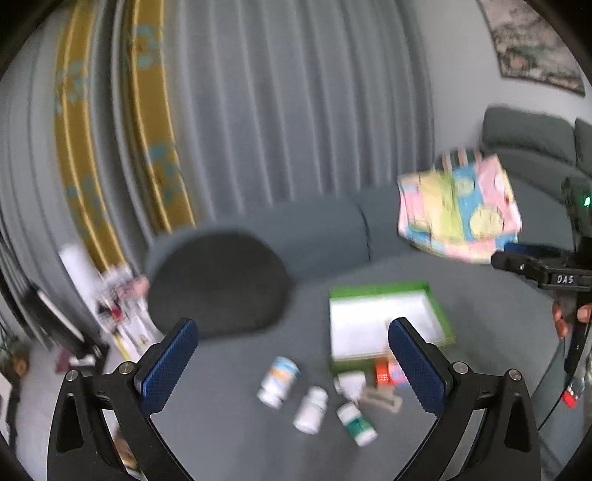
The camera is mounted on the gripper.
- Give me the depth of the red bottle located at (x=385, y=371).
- Its depth is about 38.2 centimetres.
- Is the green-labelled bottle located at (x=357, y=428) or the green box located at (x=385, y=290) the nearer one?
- The green-labelled bottle is closer.
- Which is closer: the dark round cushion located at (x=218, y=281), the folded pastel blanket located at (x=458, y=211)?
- I'd say the dark round cushion.
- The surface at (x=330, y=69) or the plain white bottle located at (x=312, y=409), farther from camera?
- The surface at (x=330, y=69) is deeper.
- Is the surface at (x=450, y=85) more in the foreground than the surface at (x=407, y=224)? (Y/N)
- N.
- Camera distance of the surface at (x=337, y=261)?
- It's about 77.3 centimetres away.
